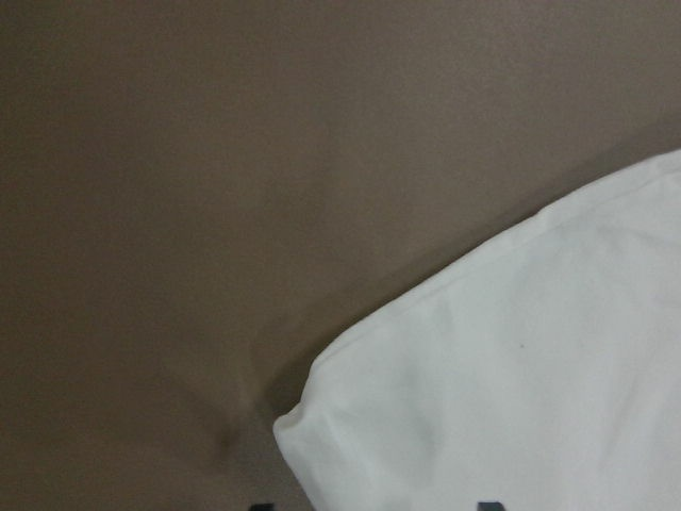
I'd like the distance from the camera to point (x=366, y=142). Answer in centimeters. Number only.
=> 17.7
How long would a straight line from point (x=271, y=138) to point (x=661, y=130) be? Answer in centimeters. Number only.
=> 17.0
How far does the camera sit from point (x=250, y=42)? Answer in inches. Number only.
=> 6.4
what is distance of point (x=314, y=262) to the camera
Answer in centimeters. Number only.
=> 17.4
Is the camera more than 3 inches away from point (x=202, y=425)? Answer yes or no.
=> Yes
